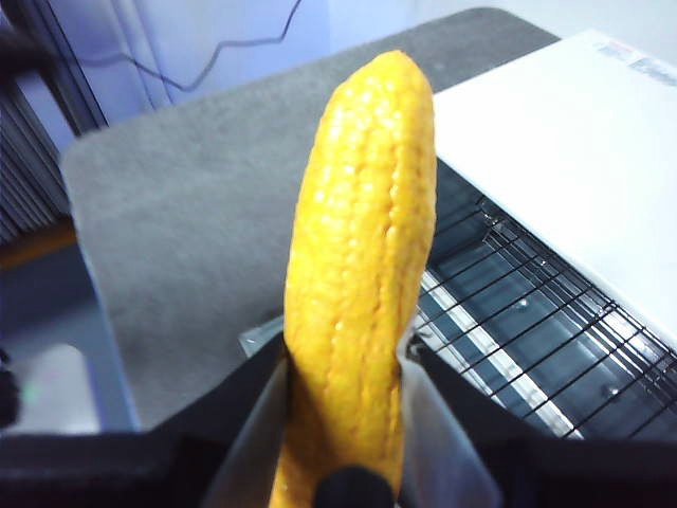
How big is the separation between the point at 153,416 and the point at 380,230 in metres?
0.37

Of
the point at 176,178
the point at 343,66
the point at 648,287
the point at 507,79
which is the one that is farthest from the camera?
the point at 343,66

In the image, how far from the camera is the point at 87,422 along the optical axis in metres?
0.40

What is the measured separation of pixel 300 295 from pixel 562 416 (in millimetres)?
329

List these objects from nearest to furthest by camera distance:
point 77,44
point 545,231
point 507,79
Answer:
point 545,231 < point 507,79 < point 77,44

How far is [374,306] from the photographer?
0.11m

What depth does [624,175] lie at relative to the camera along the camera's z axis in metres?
0.28

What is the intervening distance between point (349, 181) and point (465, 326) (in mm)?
345

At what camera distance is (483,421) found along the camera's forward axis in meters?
0.09

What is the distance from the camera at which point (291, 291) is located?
0.12 metres

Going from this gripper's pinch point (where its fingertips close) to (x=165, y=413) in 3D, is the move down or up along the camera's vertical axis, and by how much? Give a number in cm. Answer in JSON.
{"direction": "down", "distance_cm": 11.1}

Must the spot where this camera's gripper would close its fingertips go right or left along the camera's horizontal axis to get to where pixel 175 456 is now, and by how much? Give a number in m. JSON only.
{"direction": "left", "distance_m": 0.021}

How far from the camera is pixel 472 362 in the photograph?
412mm

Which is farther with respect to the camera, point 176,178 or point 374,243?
point 176,178

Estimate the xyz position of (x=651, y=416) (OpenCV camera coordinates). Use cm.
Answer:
(23.6, 12.7, 37.1)

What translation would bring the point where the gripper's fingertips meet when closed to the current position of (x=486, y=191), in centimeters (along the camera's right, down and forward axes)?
(8.4, -6.3, 15.4)

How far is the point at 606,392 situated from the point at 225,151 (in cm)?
50.5

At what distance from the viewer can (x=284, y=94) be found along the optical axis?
71.2 cm

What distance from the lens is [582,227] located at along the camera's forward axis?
0.844 ft

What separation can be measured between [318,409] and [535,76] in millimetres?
335

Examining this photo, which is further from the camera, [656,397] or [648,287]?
[656,397]

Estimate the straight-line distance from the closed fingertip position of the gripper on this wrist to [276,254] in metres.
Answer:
0.39

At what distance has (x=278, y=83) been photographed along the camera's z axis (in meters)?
0.73

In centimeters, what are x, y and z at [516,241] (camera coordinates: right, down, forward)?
(16.9, -1.1, 47.6)

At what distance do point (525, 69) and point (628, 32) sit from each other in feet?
1.34

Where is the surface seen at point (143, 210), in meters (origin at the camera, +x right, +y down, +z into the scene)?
(-0.240, -0.050, 0.565)
